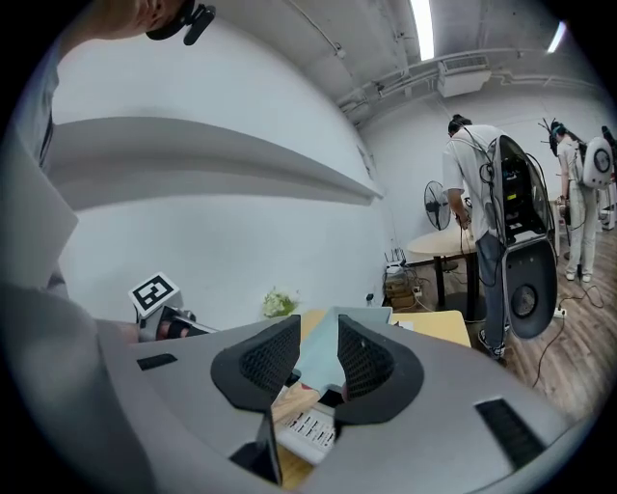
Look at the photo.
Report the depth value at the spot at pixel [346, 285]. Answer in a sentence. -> The camera's distance to the spot at pixel [346, 285] comes out to 104.2 centimeters.
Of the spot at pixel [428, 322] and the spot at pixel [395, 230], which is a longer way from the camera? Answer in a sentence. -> Between the spot at pixel [395, 230] and the spot at pixel [428, 322], the one that lies farther from the camera is the spot at pixel [395, 230].
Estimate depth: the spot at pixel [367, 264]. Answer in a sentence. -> The z-distance from the camera to the spot at pixel [367, 264] is 148.2 centimeters.
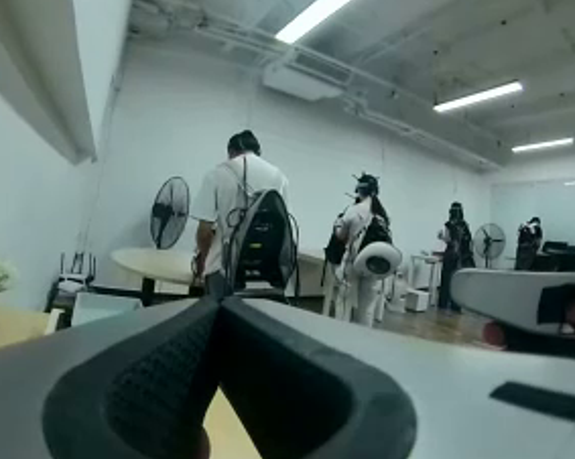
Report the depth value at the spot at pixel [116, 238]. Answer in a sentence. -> The camera's distance to the spot at pixel [116, 238] comes out to 306.3 centimeters.
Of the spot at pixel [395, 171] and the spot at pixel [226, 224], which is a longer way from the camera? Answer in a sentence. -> Between the spot at pixel [226, 224] and the spot at pixel [395, 171], the one that lies farther from the camera is the spot at pixel [395, 171].
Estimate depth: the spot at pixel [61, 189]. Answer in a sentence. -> The z-distance from the camera to the spot at pixel [61, 189] is 166.5 centimeters.
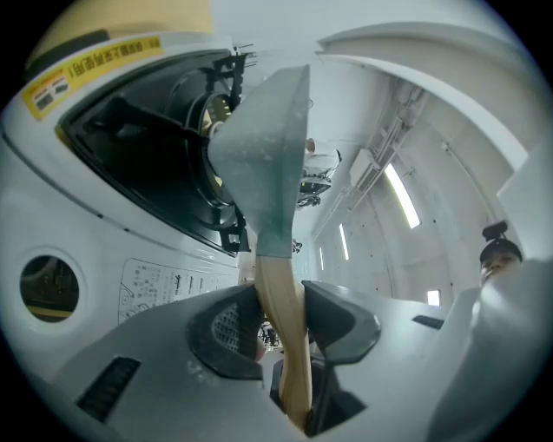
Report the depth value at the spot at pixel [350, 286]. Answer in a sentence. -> The camera's distance to the spot at pixel [350, 286] comes out to 447.2 centimeters.
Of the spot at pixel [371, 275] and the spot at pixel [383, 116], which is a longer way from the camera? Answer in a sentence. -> Between the spot at pixel [383, 116] and the spot at pixel [371, 275], the one that lies farther from the camera is the spot at pixel [371, 275].
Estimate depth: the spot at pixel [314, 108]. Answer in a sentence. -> The z-distance from the camera to the spot at pixel [314, 108] is 209.3 centimeters.
